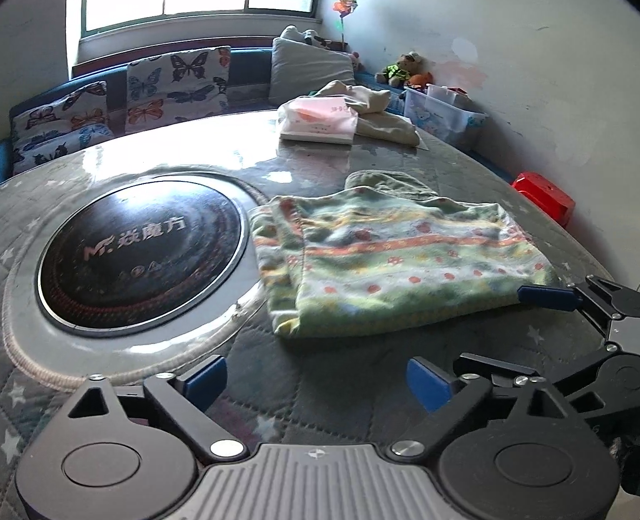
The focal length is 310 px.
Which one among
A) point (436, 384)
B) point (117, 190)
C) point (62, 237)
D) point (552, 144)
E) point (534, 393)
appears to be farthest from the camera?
point (552, 144)

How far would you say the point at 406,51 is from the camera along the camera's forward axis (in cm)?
176.6

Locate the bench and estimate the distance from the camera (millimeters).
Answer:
(358, 392), 189 millimeters

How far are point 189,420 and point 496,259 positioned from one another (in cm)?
31.5

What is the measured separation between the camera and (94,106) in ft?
3.998

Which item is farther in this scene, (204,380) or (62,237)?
(62,237)

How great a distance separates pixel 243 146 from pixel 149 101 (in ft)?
4.721

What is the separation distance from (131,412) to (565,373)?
185mm

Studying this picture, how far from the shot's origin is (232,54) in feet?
5.161

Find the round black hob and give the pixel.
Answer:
[143, 252]

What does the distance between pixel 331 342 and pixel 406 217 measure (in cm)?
15.8

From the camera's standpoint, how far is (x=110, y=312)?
0.209m

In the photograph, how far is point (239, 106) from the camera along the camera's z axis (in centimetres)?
172.6

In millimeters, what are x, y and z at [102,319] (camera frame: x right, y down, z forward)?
(-177, 44, 203)

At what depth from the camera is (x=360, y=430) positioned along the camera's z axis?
169mm

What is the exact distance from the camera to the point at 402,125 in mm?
559

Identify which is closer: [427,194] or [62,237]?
[62,237]

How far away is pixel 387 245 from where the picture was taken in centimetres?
27.5

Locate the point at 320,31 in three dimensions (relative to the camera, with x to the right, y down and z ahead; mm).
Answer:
(3, -2196, 2384)
